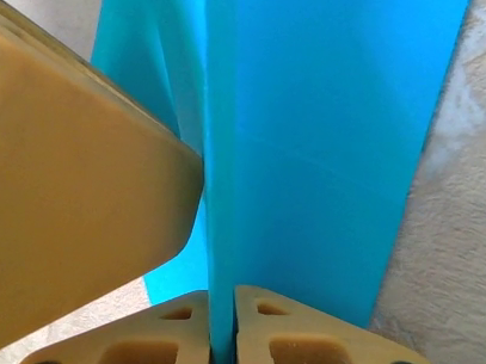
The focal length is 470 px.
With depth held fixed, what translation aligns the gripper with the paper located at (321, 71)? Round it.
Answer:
Translate 2 cm to the right and 5 cm up.
